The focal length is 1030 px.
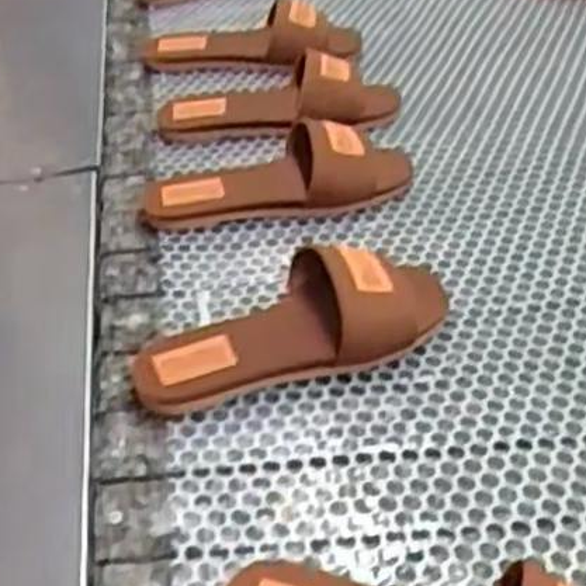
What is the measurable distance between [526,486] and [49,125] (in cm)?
63.2

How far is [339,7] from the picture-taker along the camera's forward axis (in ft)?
4.33

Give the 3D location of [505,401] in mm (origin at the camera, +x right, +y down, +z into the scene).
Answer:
(149, 76, 740)

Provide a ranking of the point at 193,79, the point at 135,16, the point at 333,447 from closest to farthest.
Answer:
the point at 333,447 → the point at 193,79 → the point at 135,16

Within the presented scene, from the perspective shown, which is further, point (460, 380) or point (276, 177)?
point (276, 177)

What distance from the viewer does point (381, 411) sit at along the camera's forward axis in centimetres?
73.5

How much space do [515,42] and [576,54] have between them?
3.12 inches

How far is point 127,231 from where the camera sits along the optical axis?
92.8cm

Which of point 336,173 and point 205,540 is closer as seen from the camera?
point 205,540

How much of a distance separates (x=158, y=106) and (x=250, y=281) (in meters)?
0.34

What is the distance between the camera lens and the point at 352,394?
746 mm

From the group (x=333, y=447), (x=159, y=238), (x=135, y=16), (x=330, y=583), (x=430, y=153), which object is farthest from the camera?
(x=135, y=16)

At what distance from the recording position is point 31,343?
2.539 feet

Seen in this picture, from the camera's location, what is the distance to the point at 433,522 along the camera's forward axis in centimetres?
65.9

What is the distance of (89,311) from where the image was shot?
79.4 centimetres

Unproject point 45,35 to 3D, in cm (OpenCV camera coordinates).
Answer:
(-28.0, -29.1, 114.3)

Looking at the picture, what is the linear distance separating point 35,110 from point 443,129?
43.9 centimetres

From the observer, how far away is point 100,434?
717 mm

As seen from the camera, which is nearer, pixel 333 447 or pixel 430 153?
pixel 333 447

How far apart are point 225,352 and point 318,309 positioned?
80 millimetres

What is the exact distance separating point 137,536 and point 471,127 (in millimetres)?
644

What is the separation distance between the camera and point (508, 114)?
115.1 cm

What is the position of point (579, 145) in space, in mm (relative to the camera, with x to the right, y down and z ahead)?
(289, -150, 1054)
